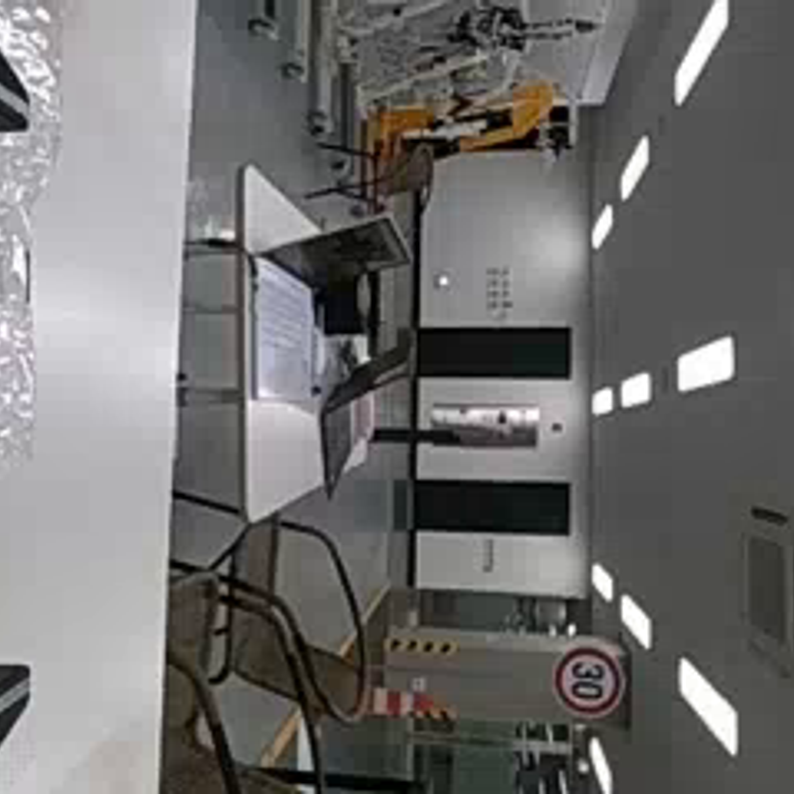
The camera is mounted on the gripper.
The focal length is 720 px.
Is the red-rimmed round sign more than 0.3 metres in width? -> yes
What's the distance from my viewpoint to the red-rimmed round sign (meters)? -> 4.53 metres
